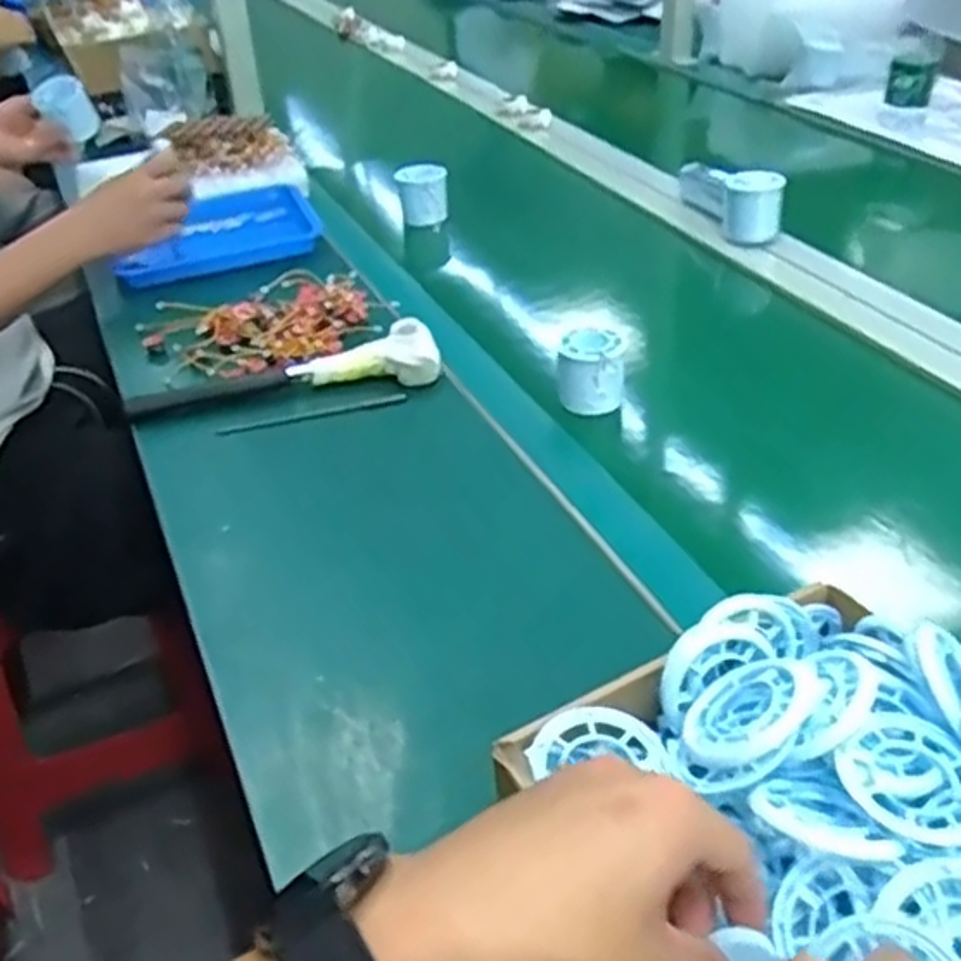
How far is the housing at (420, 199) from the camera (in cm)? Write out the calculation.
Edges: (420, 163), (420, 228)
Real size ~ 7.3 cm
Apparent size = 228 - 163 = 65 px
Focal length ~ 1010 px
Depth = focal length * real size / apparent size = 1010 * 7.3 / 65 = 113.4 cm
